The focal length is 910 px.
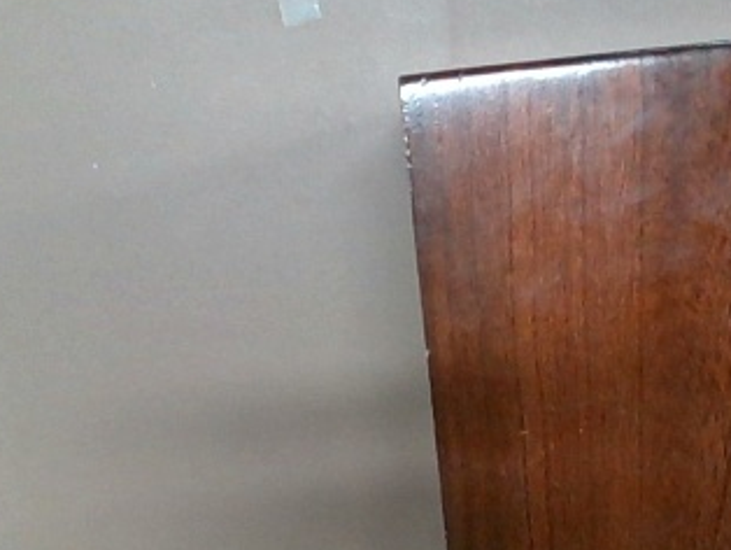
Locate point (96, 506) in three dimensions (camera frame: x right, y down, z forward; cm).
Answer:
(-18.2, 15.7, 60.9)

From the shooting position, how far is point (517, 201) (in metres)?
0.36

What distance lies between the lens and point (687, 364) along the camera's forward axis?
1.211 ft

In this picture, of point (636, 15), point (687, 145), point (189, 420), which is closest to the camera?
point (687, 145)

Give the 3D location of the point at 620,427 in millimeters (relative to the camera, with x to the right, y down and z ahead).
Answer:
(107, 64, 373)

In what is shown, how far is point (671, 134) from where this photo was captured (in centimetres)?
36.0

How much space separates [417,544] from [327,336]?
0.15 meters

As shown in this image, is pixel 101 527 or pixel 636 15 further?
pixel 101 527

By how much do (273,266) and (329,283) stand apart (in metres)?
0.04

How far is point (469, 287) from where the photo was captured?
0.37m

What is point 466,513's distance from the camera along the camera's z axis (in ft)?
1.25

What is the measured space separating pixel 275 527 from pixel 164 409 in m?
0.11

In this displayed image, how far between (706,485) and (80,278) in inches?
15.92

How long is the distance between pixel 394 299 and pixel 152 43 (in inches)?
8.72

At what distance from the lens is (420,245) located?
369 mm

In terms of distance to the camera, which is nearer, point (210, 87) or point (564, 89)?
point (564, 89)

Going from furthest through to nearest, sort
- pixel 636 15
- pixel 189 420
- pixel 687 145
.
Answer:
1. pixel 189 420
2. pixel 636 15
3. pixel 687 145

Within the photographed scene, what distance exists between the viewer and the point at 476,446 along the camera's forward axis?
0.38 m

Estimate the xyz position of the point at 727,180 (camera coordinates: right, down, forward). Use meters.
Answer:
(0.146, -0.038, 0.361)

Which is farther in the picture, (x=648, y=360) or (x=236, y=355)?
(x=236, y=355)

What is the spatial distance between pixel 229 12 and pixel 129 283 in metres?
0.18

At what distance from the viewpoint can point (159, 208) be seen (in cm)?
58.4

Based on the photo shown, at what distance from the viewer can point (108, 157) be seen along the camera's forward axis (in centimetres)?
58.2
